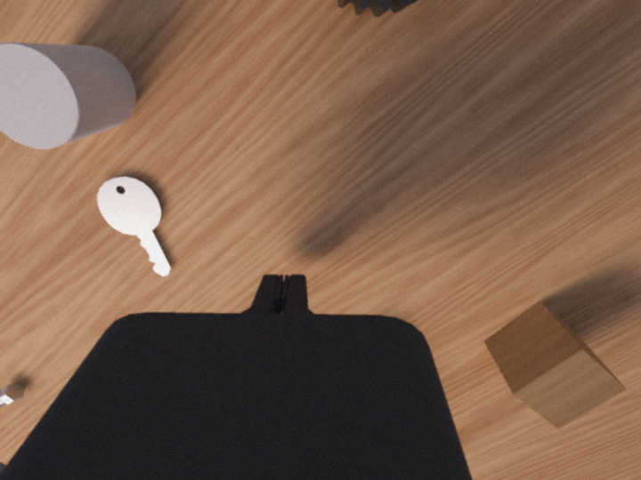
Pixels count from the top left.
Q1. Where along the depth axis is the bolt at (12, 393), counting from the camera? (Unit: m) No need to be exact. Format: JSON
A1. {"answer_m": 0.21}

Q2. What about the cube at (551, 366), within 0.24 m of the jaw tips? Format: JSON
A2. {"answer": true}

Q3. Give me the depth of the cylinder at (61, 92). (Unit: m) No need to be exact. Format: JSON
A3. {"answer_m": 0.11}

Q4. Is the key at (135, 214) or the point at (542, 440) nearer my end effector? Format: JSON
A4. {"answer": "key at (135, 214)"}

